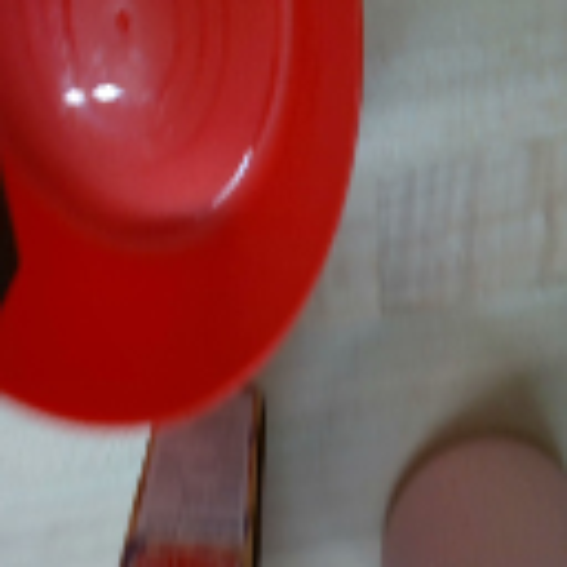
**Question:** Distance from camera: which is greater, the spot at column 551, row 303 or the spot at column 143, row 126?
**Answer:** The spot at column 551, row 303

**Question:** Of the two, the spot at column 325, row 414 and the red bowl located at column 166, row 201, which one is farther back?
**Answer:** The spot at column 325, row 414

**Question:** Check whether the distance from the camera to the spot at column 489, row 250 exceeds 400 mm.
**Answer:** Nope

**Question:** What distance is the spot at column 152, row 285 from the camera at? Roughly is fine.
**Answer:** About 147 mm

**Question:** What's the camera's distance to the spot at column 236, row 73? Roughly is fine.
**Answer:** About 138 mm

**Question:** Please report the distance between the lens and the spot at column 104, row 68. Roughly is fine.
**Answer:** About 138 mm

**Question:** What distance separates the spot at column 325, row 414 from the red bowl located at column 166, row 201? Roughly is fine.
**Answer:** About 73 mm

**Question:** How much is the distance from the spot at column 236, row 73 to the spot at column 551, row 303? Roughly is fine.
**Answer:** About 107 mm

